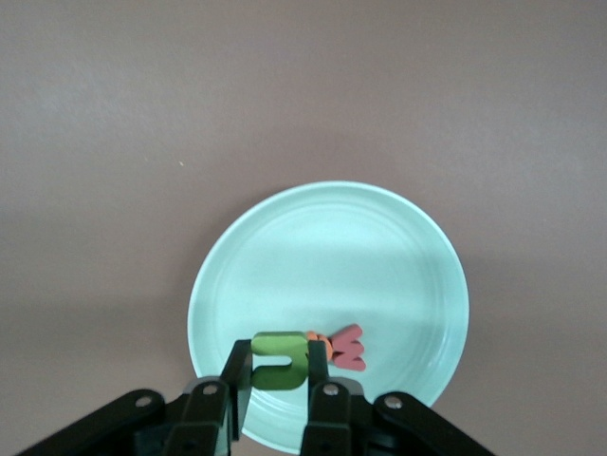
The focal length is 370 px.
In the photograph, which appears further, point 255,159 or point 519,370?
point 519,370

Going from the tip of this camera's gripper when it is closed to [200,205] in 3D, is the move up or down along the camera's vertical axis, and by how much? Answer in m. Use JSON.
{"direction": "up", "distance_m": 0.077}

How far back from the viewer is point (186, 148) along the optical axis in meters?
0.254

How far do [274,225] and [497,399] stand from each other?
0.239 m

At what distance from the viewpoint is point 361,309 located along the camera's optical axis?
27.6cm

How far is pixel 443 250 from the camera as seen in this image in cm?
26.0

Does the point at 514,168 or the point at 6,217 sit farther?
the point at 514,168

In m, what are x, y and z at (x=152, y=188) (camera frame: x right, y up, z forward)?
(-0.107, 0.028, 0.254)

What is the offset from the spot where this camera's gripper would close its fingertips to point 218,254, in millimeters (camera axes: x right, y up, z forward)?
(-46, 44, 76)

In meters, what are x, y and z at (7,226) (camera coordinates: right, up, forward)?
(-0.202, 0.002, 0.246)

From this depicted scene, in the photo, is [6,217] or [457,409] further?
[457,409]

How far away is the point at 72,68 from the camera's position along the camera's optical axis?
0.785ft

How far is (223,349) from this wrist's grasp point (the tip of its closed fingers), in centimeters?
11.3

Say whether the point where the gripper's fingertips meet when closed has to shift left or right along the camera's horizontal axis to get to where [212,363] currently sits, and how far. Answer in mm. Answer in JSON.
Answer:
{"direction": "left", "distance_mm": 55}

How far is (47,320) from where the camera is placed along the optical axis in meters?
0.257

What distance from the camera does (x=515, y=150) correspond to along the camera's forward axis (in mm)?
282

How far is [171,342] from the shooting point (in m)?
0.269

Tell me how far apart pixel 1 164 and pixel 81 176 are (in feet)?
0.163

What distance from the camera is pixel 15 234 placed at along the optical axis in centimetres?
24.7

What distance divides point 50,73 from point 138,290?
15.5 cm

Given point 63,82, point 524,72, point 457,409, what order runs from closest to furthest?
point 63,82 → point 524,72 → point 457,409

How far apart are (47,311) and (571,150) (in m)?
0.411

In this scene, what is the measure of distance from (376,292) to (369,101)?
140 millimetres

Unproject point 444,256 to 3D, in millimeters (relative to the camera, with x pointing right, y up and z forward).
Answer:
(99, -20, 262)

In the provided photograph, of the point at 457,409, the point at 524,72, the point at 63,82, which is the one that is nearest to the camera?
the point at 63,82

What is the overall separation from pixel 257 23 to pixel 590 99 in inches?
10.25

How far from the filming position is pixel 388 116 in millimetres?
267
